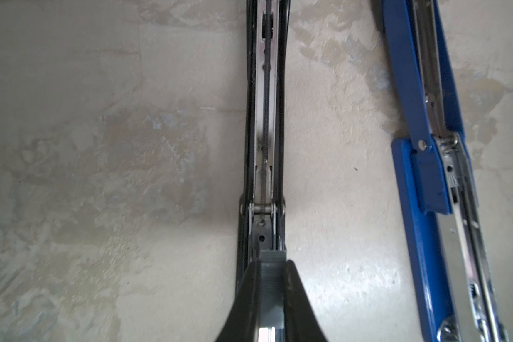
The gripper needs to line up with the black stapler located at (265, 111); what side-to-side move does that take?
left by 2 mm
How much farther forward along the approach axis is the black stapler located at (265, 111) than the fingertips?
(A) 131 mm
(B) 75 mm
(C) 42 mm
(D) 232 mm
B
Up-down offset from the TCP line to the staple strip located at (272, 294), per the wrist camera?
down by 1 mm
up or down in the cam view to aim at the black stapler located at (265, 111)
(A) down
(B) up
B
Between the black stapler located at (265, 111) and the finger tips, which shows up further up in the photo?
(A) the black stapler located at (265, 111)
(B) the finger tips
A
